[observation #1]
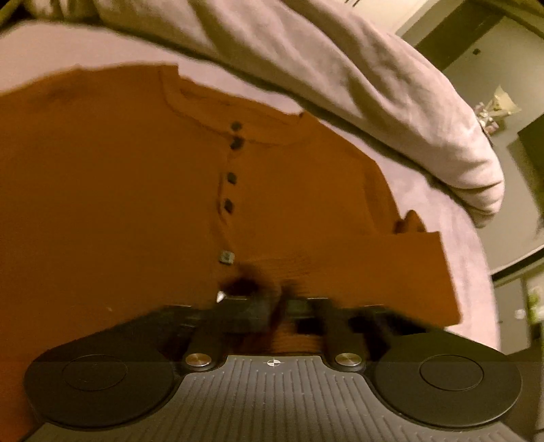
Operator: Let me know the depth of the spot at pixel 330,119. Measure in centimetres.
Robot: about 34 centimeters
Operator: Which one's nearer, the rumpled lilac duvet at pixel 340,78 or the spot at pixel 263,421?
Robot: the spot at pixel 263,421
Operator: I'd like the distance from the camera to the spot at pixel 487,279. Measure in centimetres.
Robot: about 45 centimeters
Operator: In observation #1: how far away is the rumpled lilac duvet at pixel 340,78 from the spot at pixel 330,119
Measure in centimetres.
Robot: about 7 centimeters
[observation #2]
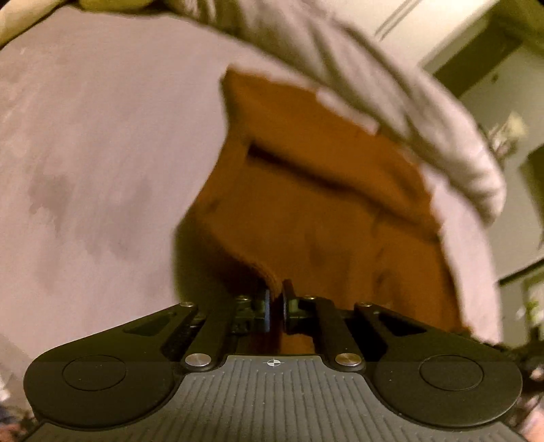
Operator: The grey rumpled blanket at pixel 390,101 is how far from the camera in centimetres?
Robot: about 47 centimeters
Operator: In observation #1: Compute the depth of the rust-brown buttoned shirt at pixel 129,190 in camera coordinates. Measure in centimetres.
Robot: about 15 centimeters
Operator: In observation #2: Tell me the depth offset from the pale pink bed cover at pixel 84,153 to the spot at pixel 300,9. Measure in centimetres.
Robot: about 21 centimeters
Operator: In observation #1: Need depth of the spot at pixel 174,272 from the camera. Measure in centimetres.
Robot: about 14 centimeters
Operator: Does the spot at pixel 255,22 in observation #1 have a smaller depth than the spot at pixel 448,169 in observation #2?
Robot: yes
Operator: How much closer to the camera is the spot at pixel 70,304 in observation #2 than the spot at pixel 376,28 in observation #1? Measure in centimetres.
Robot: 15 centimeters
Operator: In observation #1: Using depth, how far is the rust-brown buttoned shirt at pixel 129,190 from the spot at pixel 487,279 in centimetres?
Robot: about 72 centimeters
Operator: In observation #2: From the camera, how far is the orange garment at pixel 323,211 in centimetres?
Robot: about 28 centimeters
